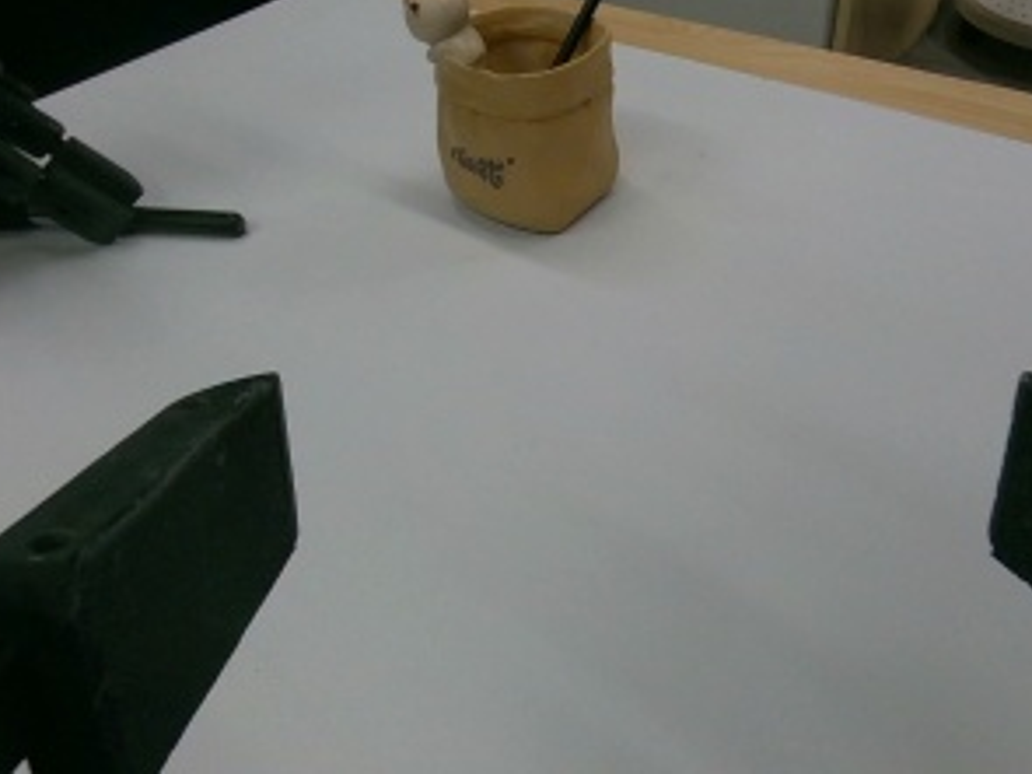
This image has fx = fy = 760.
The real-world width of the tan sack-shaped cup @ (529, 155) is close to 7.5 centimeters.
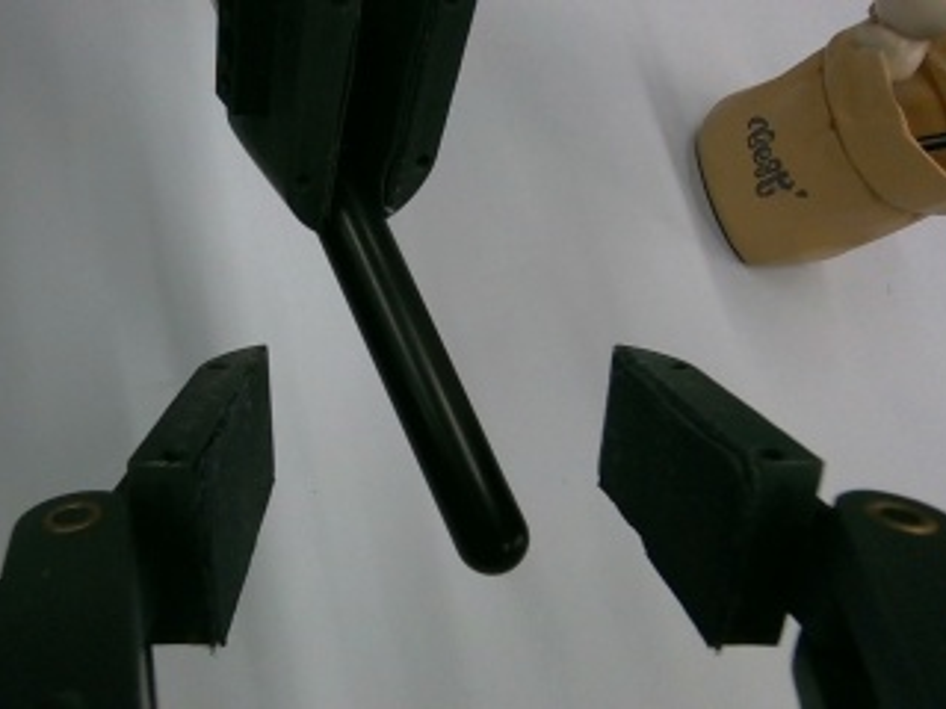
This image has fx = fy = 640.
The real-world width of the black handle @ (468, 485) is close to 1.1 centimeters.
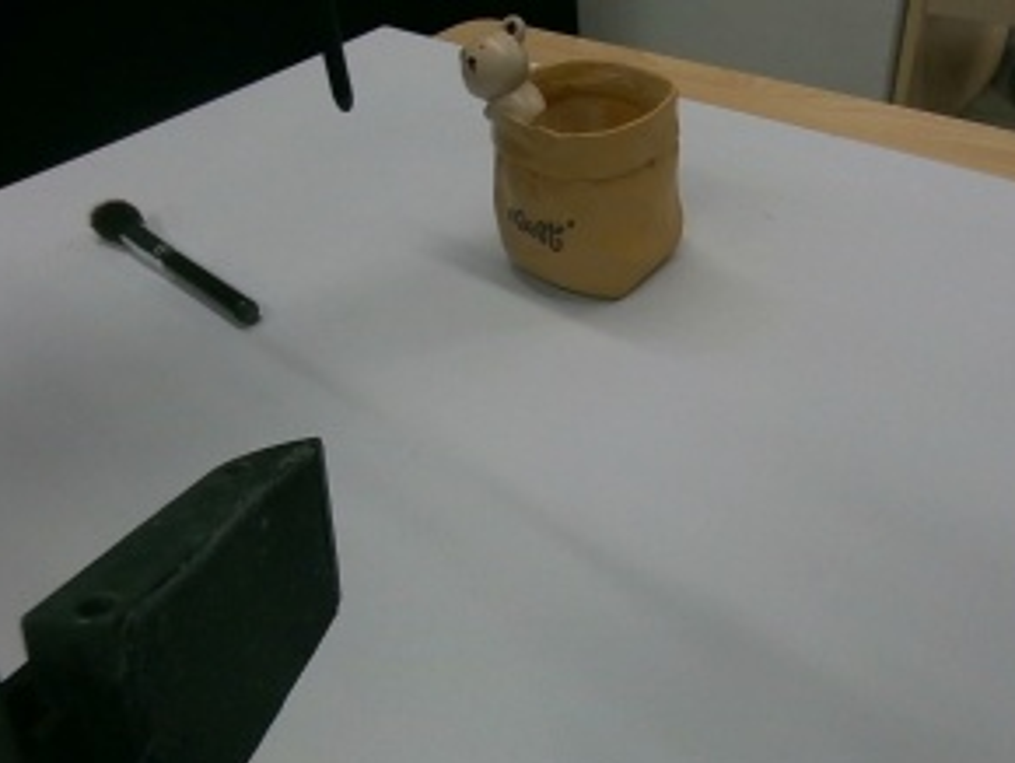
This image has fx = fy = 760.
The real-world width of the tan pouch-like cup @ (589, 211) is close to 7.7 centimeters.
